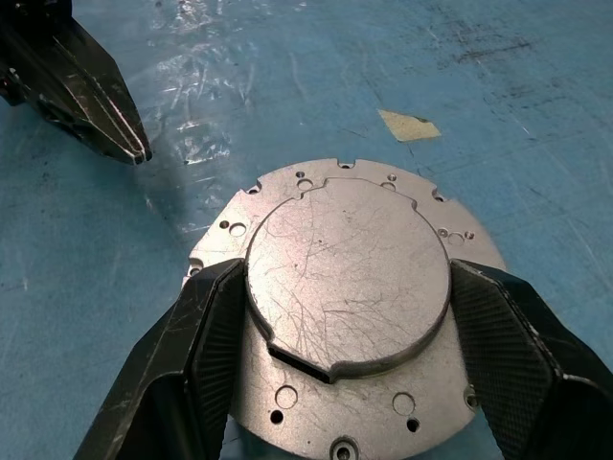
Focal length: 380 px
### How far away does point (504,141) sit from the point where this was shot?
7.5 in

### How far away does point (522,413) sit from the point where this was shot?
2.7 in

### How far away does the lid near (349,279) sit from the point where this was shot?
3.7 in

